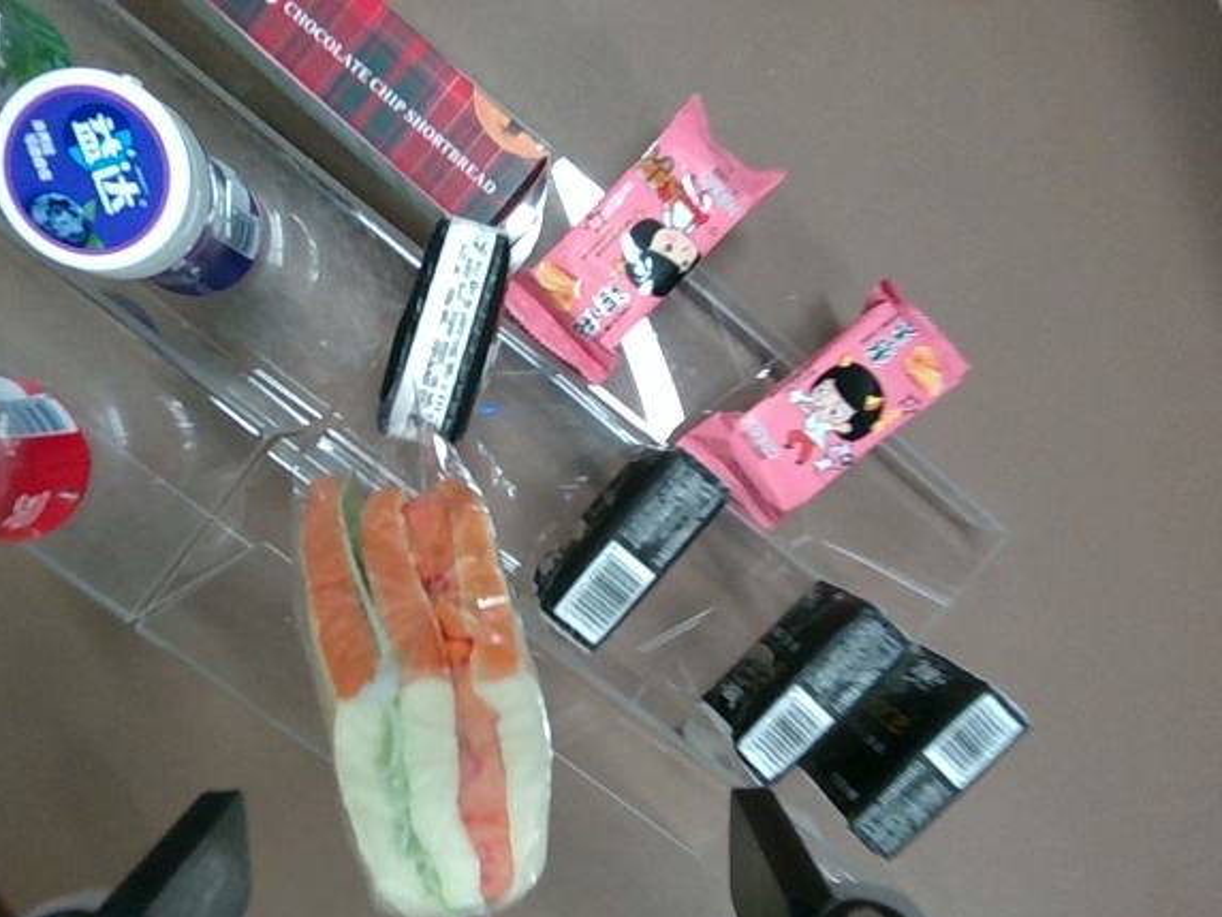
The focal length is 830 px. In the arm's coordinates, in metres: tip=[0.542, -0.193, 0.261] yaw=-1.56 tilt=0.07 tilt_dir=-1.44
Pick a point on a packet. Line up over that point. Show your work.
Packet: at (688, 191)
Going straight down, the gripper lands at: (496, 745)
Error right in the picture ≈ 0.085 m
Error up in the picture ≈ 0.162 m
Picture right, in the arm's axes = (cos(yaw), sin(yaw)) = (cos(-1.56), sin(-1.56)) = (0.011, -1.000)
Picture up, in the arm's axes = (-sin(yaw), cos(yaw)) = (1.000, 0.011)
Move = error right * picture right + error up * picture up = 0.085 * (0.011, -1.000) + 0.162 * (1.000, 0.011) = (0.163, -0.083) m
Goal = tip + move = (0.542, -0.193) + (0.163, -0.083) = (0.705, -0.276) m
Length of the move = sqrt(0.163^2 + (-0.083)^2) = 0.183 m
Lined up already (within 0.02 m)? 0.183 >= 0.02, so no
